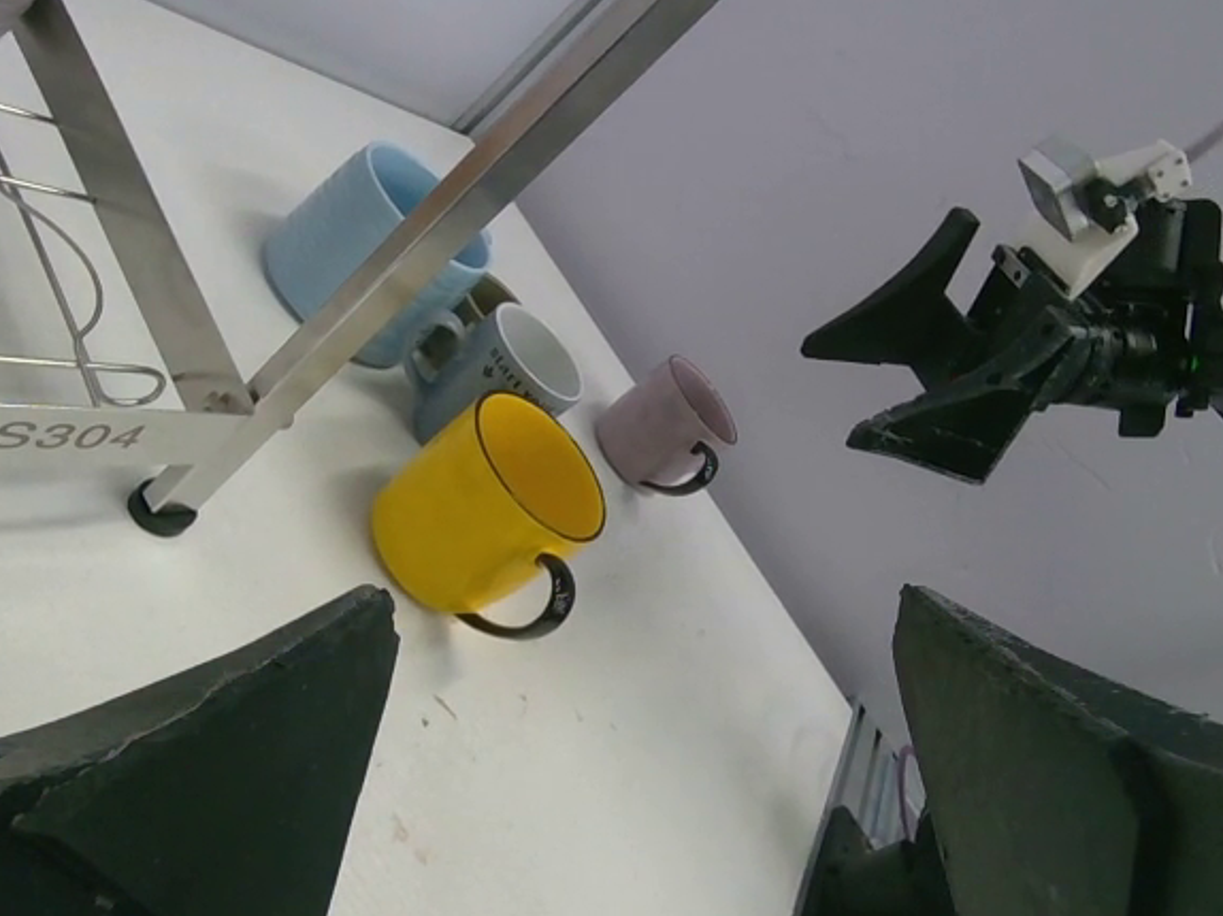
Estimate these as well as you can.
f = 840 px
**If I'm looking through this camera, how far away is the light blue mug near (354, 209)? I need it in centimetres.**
43 cm

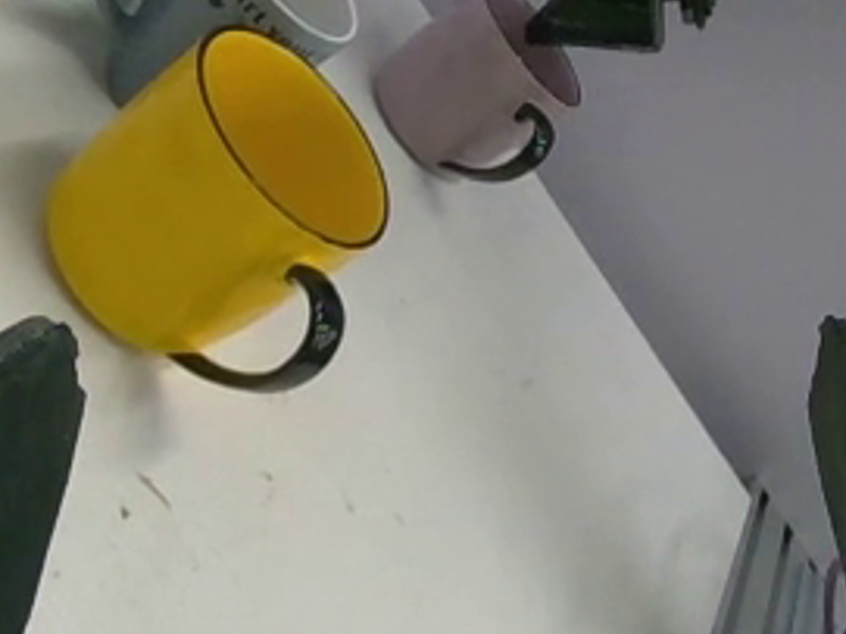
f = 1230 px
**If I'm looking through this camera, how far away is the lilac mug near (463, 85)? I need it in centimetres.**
65 cm

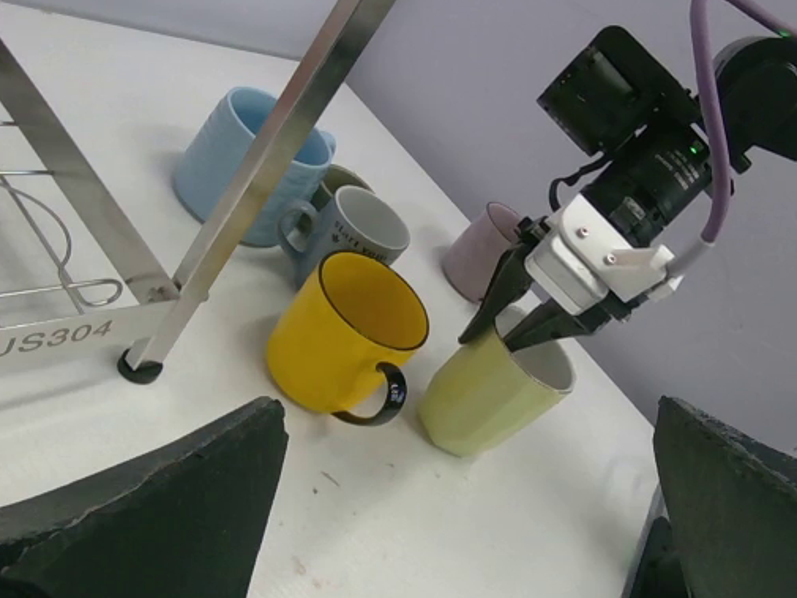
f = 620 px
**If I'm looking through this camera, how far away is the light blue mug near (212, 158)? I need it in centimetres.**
46 cm

